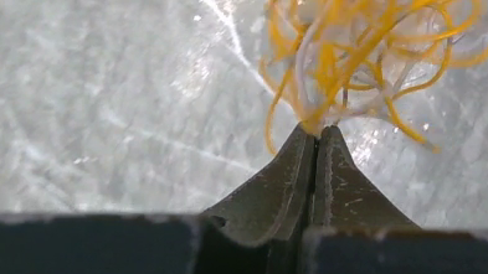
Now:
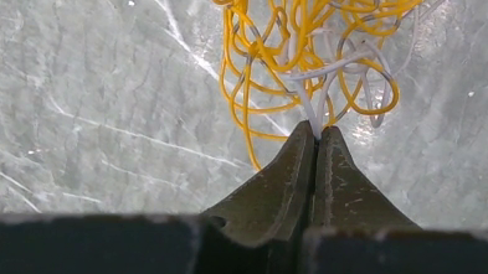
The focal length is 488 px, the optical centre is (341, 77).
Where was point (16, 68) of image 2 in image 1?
[75, 76]
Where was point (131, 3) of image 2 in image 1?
[196, 18]
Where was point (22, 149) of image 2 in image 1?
[70, 157]
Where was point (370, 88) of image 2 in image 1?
[418, 110]
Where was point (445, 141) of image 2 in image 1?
[485, 163]
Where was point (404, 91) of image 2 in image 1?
[450, 113]
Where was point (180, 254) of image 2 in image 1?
on the gripper
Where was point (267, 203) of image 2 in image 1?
on the gripper
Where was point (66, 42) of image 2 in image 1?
[128, 53]
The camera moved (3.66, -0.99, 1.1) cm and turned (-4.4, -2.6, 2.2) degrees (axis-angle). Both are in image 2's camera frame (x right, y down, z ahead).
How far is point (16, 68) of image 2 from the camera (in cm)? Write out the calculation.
Same point in image 1: (75, 76)
Lens distortion: small
Corrected for the turn = (75, 76) rotated by (4.4, 2.6, -2.2) degrees = (102, 49)
Disparity in x = 102 - 16 = 86 px
Pixels from centre = 102 - 341 = -239 px
Depth = (focal length * move right - pixels from centre * move ahead) / disparity = (488 * 3.66 - (-239) * 1.1) / 86 = (1786.08 - (-262.9)) / 86 = 2048.98 / 86 = 23.8 cm
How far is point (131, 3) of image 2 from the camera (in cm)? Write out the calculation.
Same point in image 1: (196, 18)
Lens distortion: small
Corrected for the turn = (196, 18) rotated by (4.4, 2.6, -2.2) degrees = (215, -14)
Disparity in x = 215 - 131 = 84 px
Pixels from centre = 215 - 341 = -126 px
Depth = (focal length * move right - pixels from centre * move ahead) / disparity = (488 * 3.66 - (-126) * 1.1) / 84 = (1786.08 - (-138.6)) / 84 = 1924.68 / 84 = 22.9 cm
